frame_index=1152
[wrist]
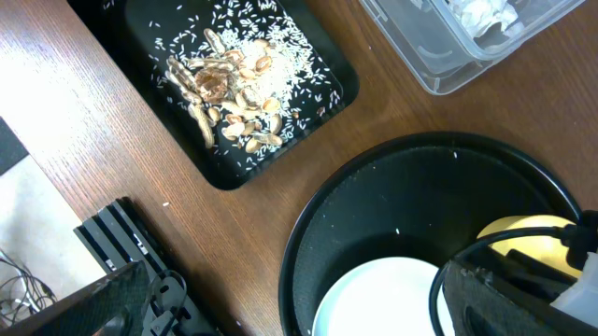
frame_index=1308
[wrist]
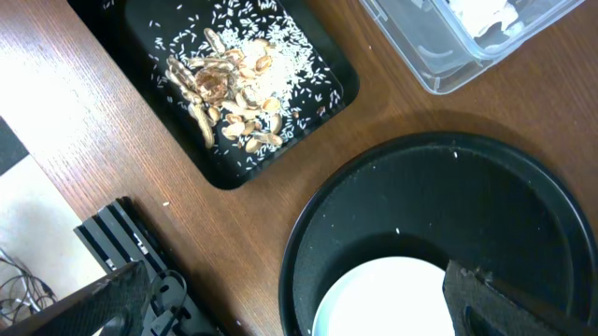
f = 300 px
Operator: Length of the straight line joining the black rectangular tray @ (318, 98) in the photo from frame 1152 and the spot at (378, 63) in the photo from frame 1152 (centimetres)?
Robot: 8.1 centimeters
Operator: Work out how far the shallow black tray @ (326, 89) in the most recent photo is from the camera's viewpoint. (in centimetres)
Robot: 34.6 centimeters
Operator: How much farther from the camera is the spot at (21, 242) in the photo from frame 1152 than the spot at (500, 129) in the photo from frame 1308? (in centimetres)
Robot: 83.6 centimeters
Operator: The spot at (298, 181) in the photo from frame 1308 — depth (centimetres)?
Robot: 35.4 centimeters
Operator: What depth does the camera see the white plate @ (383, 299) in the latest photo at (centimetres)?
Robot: 35.8 centimeters
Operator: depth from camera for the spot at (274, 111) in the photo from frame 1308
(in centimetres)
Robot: 34.4 centimeters
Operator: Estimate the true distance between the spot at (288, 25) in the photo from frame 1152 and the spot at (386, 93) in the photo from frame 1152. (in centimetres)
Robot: 13.5 centimeters
